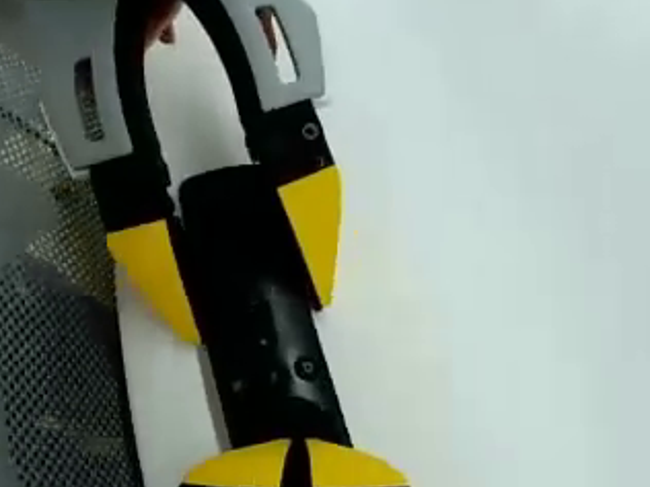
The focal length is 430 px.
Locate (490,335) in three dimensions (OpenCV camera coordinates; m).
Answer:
(0.063, 0.035, 0.155)

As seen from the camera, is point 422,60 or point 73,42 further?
point 422,60

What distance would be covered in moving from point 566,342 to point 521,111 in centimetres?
12.0

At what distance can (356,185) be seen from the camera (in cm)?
18.2

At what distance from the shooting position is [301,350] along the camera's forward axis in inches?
5.78

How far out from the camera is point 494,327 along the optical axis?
0.514ft

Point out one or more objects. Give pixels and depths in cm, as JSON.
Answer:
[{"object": "remote", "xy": [264, 352], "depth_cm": 14.5}]

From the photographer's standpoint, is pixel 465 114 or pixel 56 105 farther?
pixel 465 114

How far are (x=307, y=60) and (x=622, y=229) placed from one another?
16.7 cm

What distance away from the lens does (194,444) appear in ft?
0.438

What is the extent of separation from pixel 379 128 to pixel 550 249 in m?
0.095

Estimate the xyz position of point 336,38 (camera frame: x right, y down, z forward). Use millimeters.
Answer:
(8, -115, 225)

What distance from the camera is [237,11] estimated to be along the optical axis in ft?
0.387

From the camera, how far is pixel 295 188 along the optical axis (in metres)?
0.141

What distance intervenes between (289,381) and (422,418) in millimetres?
49

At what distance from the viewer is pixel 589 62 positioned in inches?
9.10

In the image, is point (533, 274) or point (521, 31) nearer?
point (533, 274)

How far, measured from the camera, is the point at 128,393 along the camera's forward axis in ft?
0.460
